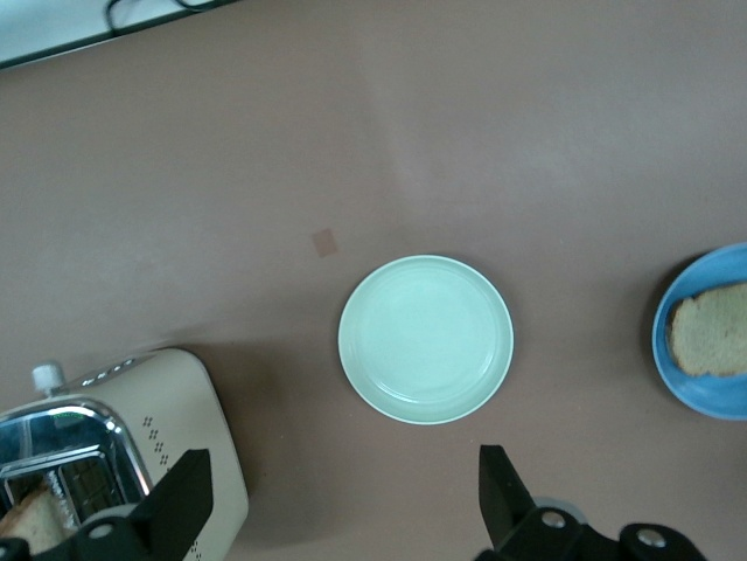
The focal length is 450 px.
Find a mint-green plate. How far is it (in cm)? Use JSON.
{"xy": [426, 332], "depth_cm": 53.2}
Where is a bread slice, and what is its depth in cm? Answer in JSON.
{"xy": [709, 321], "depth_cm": 49.7}
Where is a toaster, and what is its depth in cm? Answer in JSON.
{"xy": [110, 431], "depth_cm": 38.4}
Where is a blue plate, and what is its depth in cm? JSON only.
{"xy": [719, 397], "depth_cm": 51.6}
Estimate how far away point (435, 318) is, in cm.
52.9
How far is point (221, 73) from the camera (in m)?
0.51
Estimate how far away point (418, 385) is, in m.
0.54
